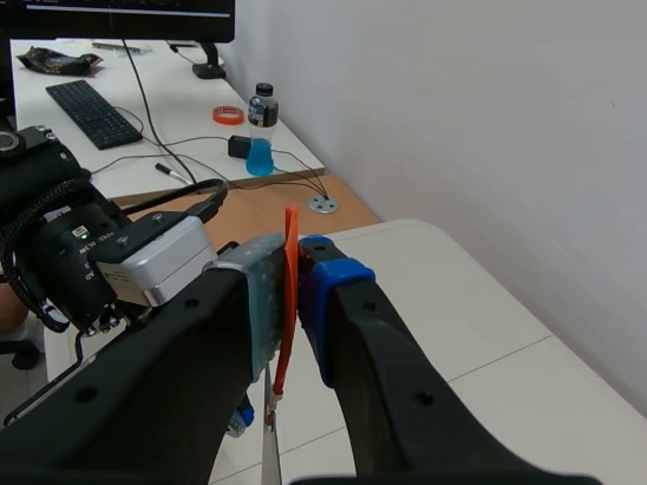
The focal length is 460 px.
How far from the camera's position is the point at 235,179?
1.13m

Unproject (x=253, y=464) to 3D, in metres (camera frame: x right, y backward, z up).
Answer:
(-0.061, -0.402, -0.193)

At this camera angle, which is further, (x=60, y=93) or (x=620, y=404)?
(x=60, y=93)

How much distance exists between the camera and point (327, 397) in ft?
1.53

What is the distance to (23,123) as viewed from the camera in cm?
119.1

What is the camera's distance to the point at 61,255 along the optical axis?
235 mm

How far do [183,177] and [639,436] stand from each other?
0.98 meters

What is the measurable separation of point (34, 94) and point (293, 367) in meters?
1.27

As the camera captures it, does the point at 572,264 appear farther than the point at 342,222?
No

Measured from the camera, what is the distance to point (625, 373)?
63.6 cm

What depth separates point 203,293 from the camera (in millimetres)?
93

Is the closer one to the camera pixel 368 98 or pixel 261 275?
pixel 261 275

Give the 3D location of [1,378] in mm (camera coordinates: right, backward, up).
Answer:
(-1017, -1475, -430)

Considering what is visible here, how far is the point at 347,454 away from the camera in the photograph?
16.60 inches

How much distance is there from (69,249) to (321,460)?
29.2cm

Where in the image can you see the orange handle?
[291, 305]

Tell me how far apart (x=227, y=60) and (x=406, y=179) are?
1.09 m

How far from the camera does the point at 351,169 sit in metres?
1.16
